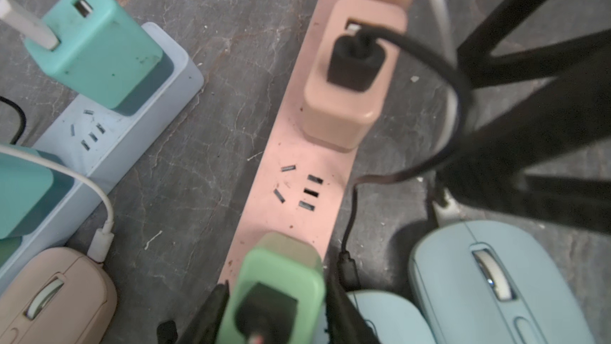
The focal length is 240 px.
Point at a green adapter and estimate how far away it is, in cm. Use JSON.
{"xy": [107, 60], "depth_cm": 10.8}
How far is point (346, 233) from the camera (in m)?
0.14
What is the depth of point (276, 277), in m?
0.07
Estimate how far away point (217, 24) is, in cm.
17.6
